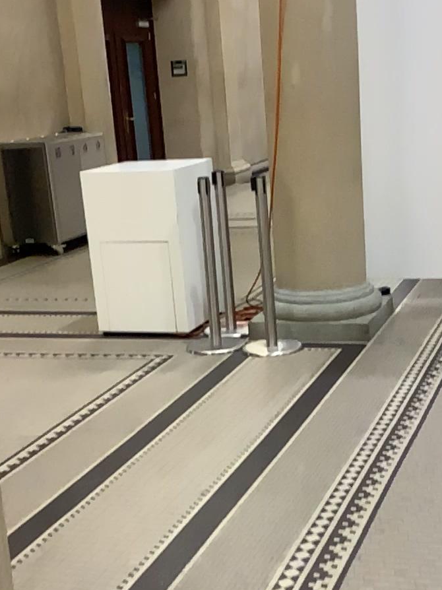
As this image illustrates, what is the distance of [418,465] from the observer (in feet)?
13.0

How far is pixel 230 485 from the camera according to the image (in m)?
3.93

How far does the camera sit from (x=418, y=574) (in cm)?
312

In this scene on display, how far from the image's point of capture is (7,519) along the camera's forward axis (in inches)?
148

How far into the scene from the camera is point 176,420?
15.5ft

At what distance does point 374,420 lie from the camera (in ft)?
14.7

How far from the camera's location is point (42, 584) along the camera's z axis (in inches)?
128
